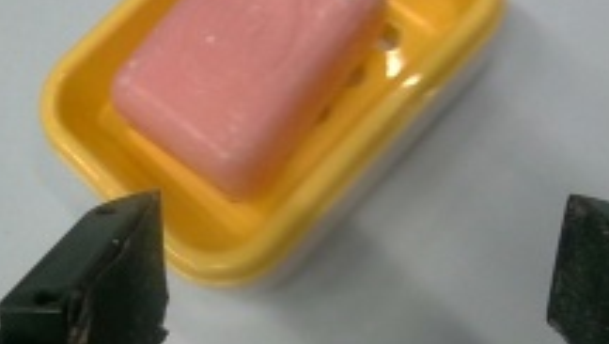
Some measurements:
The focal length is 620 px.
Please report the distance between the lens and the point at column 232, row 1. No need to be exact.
18 centimetres or so.
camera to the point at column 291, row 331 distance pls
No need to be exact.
About 19 centimetres.
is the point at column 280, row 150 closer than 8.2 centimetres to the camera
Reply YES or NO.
NO
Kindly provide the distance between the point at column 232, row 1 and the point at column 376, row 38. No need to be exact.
Somewhere around 4 centimetres.
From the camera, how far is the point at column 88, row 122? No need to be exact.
Looks like 19 centimetres.
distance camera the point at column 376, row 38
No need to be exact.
19 centimetres from the camera.
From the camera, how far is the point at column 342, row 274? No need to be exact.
Roughly 19 centimetres from the viewpoint.
